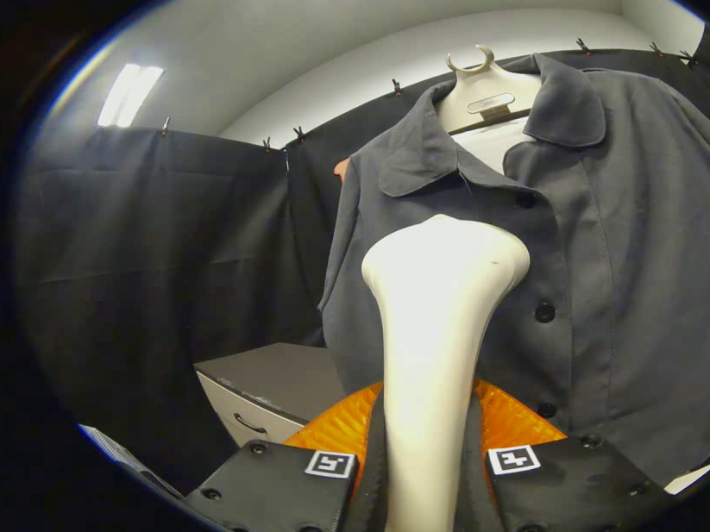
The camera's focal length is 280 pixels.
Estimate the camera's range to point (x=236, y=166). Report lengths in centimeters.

~119.4 centimeters

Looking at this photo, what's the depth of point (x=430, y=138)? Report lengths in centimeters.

~23.8 centimeters

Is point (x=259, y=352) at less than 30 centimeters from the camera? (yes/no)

no

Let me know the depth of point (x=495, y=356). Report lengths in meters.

~0.192 meters

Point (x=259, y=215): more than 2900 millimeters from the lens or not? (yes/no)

no

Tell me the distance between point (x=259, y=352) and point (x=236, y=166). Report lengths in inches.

~37.8 inches

